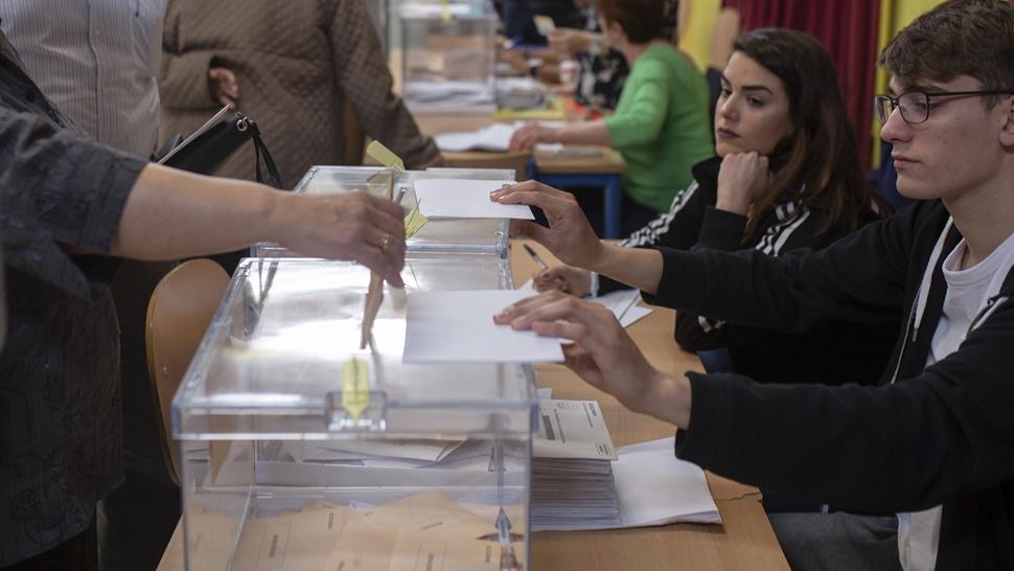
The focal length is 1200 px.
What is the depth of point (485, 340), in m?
1.147
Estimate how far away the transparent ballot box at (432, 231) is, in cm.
156.2
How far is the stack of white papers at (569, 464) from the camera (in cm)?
143.1
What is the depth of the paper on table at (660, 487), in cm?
146.1
